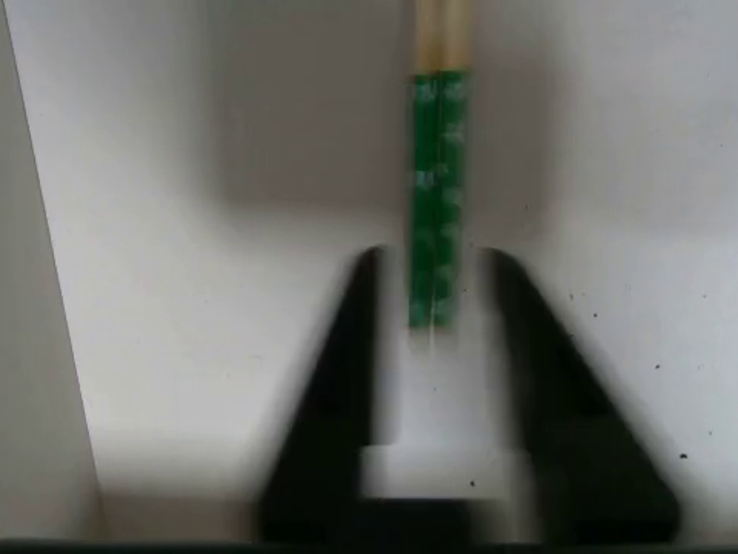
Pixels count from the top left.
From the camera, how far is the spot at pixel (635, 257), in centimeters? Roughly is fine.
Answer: around 15 centimeters
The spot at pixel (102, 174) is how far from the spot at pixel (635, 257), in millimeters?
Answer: around 164 millimeters
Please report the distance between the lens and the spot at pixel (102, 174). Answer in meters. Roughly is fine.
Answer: around 0.16 meters
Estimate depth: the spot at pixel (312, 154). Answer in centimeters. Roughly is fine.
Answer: around 15 centimeters
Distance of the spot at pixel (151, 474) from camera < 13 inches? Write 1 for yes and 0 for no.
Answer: 1
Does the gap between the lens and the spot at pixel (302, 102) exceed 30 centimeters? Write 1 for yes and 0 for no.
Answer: 0
